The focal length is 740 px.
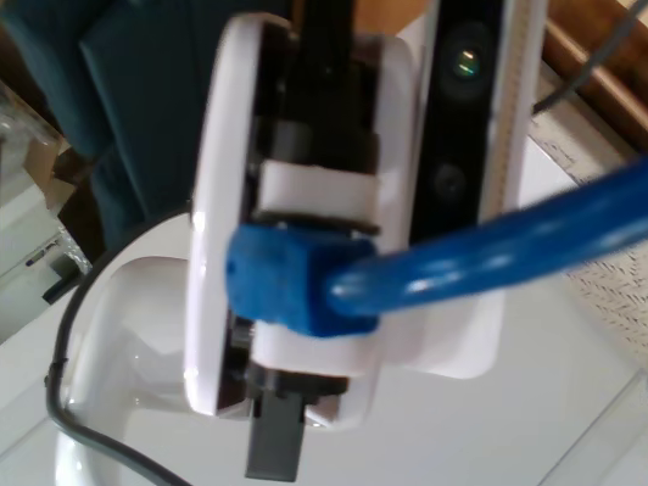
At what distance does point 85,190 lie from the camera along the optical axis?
5140mm

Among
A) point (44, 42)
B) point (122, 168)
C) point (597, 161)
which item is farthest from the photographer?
point (122, 168)

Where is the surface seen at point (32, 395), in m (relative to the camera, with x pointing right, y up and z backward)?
(-0.543, -0.284, -1.408)

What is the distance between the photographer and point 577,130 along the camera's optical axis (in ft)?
4.600

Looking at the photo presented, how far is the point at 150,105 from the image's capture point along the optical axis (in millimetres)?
2560

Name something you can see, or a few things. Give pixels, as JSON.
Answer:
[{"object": "cable", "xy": [546, 236]}, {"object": "boot", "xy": [283, 285]}]

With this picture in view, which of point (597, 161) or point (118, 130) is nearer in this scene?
point (597, 161)

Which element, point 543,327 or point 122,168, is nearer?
point 543,327

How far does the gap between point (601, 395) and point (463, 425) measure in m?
0.352

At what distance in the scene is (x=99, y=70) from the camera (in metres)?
2.254

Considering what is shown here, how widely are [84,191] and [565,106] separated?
168.59 inches

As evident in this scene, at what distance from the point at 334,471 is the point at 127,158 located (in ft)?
5.247

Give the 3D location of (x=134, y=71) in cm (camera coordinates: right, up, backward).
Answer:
(-60.1, 54.6, -236.5)

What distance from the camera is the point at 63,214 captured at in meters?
5.077

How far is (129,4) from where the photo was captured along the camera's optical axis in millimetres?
2176

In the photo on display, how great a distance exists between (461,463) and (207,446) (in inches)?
21.36

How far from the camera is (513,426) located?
165.3cm

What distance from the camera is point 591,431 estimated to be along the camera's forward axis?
1688 mm
